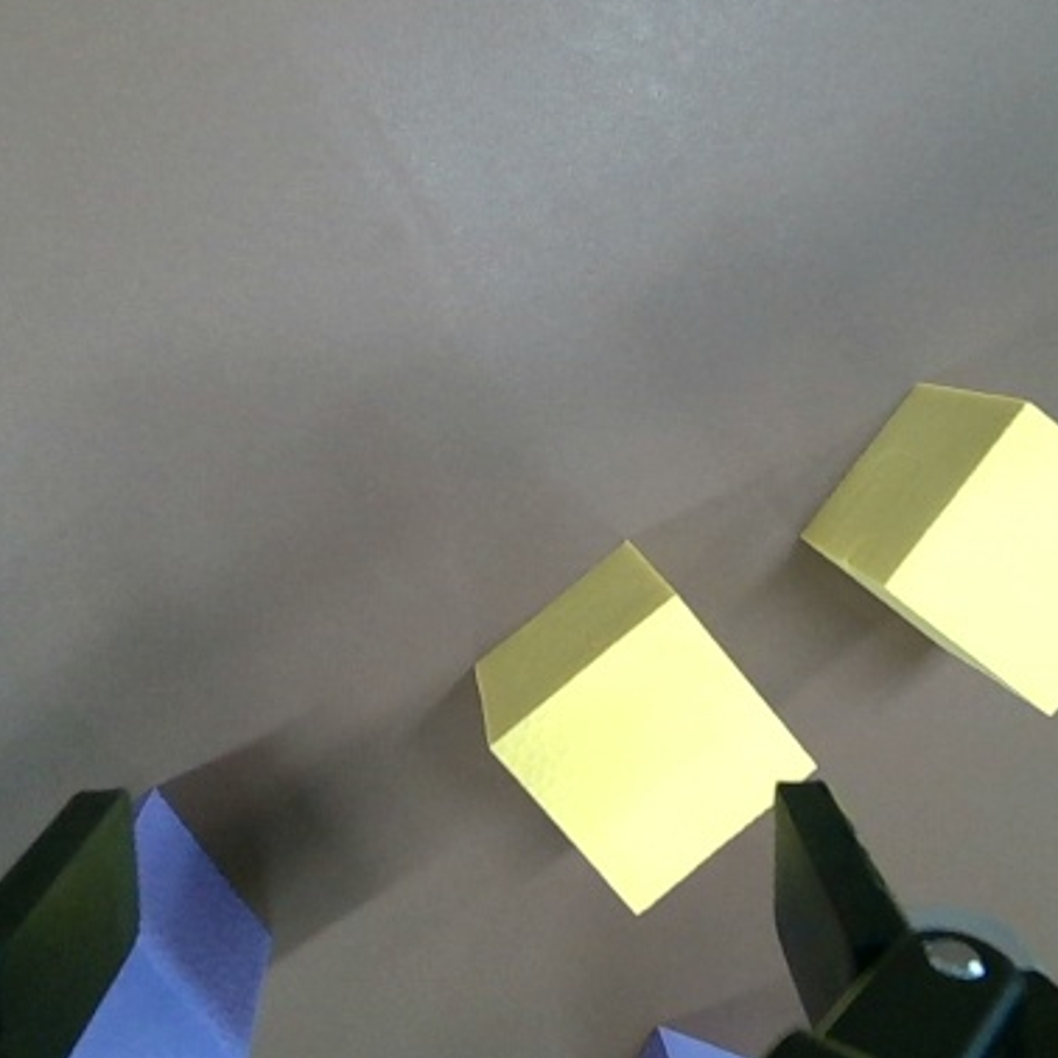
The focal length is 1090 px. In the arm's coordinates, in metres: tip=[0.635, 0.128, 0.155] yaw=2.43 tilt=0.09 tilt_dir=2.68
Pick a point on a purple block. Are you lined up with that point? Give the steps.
Purple block: at (174, 1014)
Going straight down, the gripper lands at: (440, 561)
Error right in the picture ≈ -0.068 m
Error up in the picture ≈ -0.100 m
Picture right, in the arm's axes = (cos(yaw), sin(yaw)) = (cos(2.43), sin(2.43)) = (-0.757, 0.653)
Picture up, in the arm's axes = (-sin(yaw), cos(yaw)) = (-0.653, -0.757)
Move = error right × picture right + error up × picture up = -0.068 × (-0.757, 0.653) + (-0.100) × (-0.653, -0.757) = (0.117, 0.031) m
Target = tip + move = (0.635, 0.128) + (0.117, 0.031) = (0.752, 0.159) m
Length of the move = √(0.117² + 0.031²) = 0.121 m
Lined up (within 0.02 m)? 0.121 ≥ 0.02, so no
